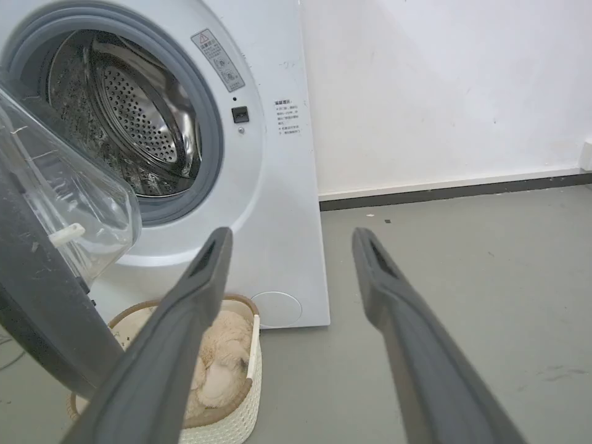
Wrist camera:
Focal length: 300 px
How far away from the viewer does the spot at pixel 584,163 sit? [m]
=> roughly 0.969 metres
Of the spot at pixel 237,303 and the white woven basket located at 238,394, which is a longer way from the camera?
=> the spot at pixel 237,303
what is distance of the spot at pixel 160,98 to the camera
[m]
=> roughly 0.448 metres
